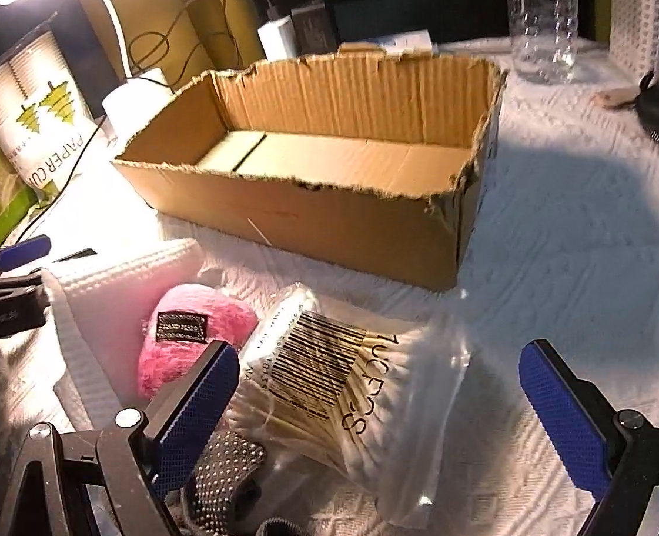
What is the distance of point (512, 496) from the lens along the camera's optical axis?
104 millimetres

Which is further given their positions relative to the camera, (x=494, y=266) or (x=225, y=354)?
(x=494, y=266)

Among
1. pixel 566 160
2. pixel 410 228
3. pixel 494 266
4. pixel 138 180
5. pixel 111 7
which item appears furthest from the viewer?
pixel 111 7

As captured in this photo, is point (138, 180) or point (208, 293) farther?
point (138, 180)

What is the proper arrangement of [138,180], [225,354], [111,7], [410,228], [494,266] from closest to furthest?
[225,354]
[410,228]
[494,266]
[138,180]
[111,7]

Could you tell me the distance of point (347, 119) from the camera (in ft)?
0.828

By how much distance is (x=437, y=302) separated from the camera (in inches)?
6.58

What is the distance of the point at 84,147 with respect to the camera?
390mm

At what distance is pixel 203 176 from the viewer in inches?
7.17

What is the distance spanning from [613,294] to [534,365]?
3.37 inches

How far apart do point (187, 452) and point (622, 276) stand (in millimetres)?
195

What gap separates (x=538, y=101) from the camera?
0.245 m

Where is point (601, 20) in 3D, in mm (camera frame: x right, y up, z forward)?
(330, 307, 275)

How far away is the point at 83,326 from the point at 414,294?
0.157 meters

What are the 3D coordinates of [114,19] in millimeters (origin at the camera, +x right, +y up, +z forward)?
(-273, 284, 302)

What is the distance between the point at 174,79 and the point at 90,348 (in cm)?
53.4

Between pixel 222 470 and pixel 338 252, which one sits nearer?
pixel 222 470

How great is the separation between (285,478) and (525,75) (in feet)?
1.181

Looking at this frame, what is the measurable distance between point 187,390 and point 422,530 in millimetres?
99

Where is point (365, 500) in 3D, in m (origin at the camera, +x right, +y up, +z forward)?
(0.011, -0.092, 0.122)

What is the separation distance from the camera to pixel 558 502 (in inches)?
3.73

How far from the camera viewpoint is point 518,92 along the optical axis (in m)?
0.259

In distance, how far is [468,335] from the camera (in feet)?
0.497
